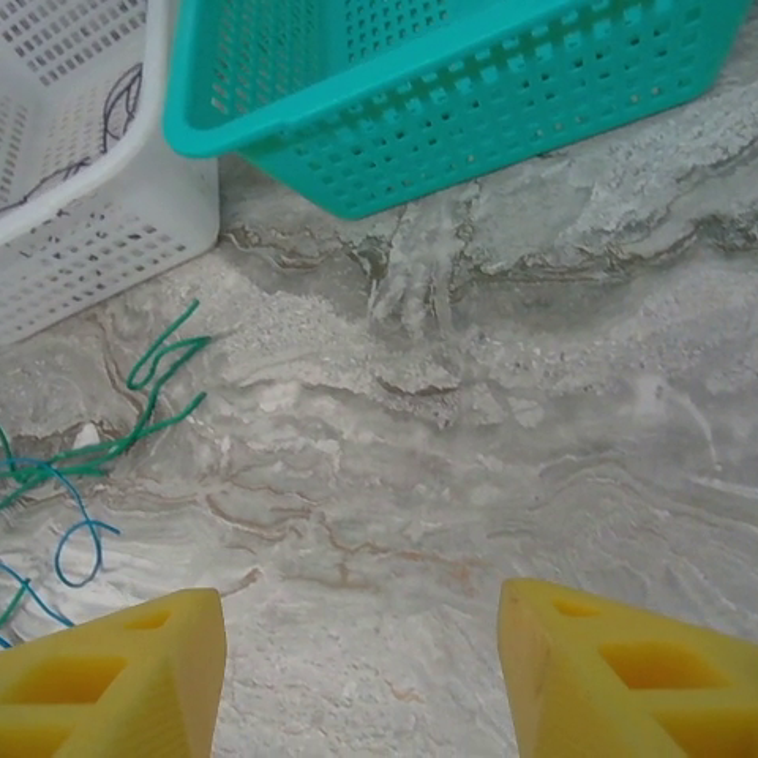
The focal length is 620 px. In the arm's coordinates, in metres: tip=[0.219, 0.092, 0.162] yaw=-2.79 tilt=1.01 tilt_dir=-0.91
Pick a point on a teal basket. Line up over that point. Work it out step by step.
Teal basket: pixel (477, 95)
Going straight down, the gripper lands at: (551, 668)
Gap right in the picture ≈ 0.019 m, after correcting for the viewing angle (in raw pixels, the point is left of the landing spot)
Gap up in the picture ≈ 0.201 m
Picture right, in the arm's axes = (cos(yaw), sin(yaw)) = (cos(-2.79), sin(-2.79)) = (-0.939, -0.344)
Picture up, in the arm's axes = (-sin(yaw), cos(yaw)) = (0.344, -0.939)
Move = gap right × picture right + gap up × picture up = 0.019 × (-0.939, -0.344) + 0.201 × (0.344, -0.939) = (0.051, -0.195) m
New position = tip + move = (0.219, 0.092) + (0.051, -0.195) = (0.270, -0.103) m
Length of the move = √(0.051² + (-0.195)²) = 0.202 m
Already lined up (within 0.02 m)? 0.202 ≥ 0.02, so no
